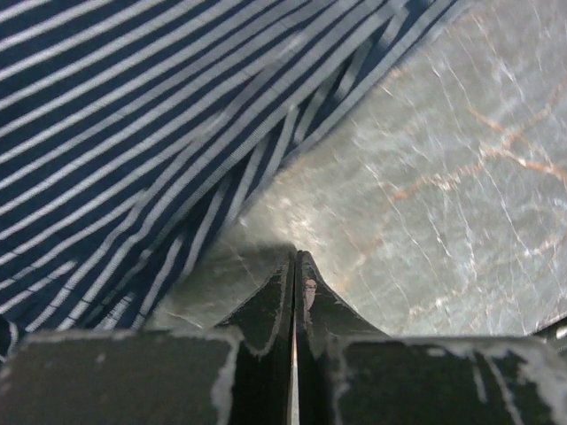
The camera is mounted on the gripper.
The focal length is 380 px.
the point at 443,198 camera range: 0.169 m.
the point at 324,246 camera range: 0.156 m.
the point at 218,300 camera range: 0.146 m.
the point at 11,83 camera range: 0.121 m.
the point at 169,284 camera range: 0.140 m.
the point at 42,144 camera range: 0.125 m.
